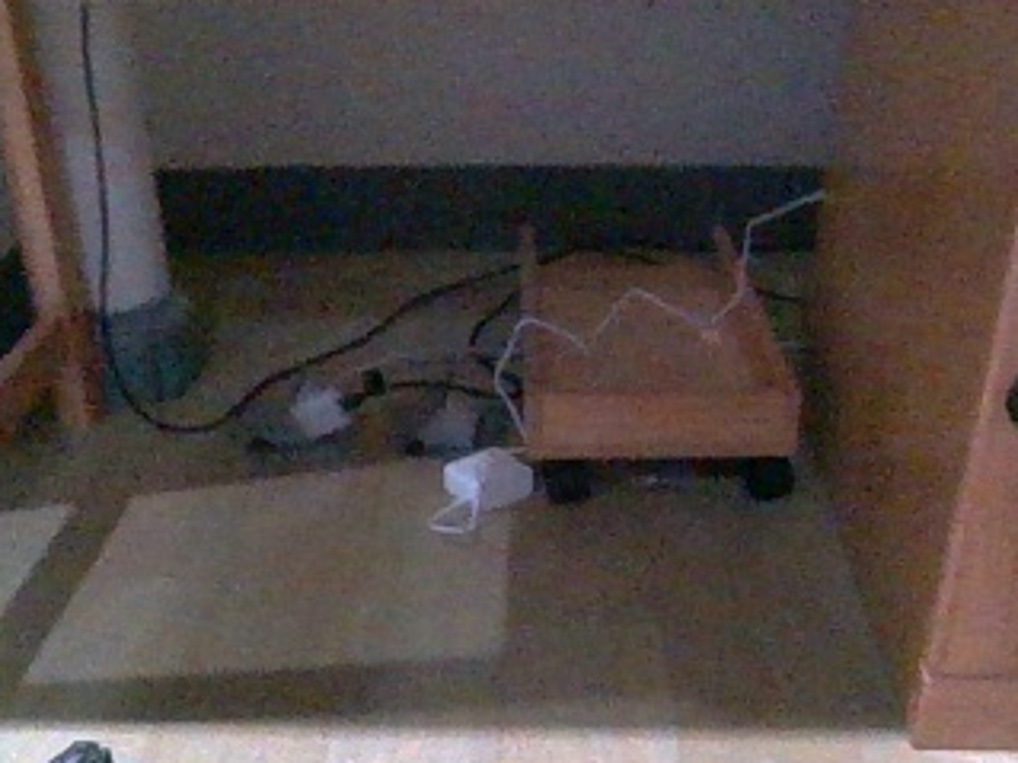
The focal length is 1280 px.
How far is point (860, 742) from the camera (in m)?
0.91
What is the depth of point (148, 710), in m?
0.94
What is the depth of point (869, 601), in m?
1.02
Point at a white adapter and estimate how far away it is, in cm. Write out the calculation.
Position in the image: (489, 483)
Endpoints: (441, 508), (521, 461)
Size in pixels = √((521 − 441)² + (508 − 461)²) = 93 px
Actual size ≈ 8.8 cm
Distance from the camera = focal length × actual size ÷ size in pixels = 1280 × 8.8 ÷ 93 = 121.1 cm
